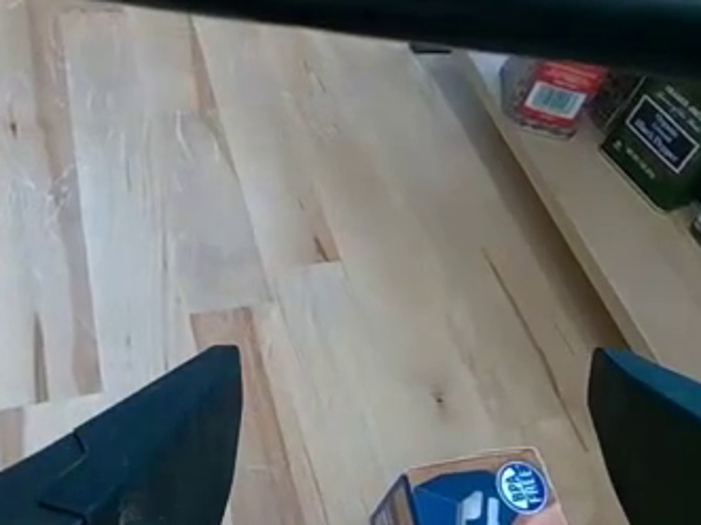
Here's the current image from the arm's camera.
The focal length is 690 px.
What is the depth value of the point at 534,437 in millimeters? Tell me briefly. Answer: The depth is 339 millimetres.
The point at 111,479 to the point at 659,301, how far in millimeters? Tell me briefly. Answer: Best guess: 341 millimetres.
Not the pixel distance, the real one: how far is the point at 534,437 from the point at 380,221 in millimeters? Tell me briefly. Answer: About 150 millimetres.
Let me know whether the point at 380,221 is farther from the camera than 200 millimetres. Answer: yes
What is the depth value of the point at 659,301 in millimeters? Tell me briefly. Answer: The camera is 352 millimetres from the point at 659,301.
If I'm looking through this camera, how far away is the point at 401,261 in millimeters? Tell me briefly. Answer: Depth: 390 millimetres.
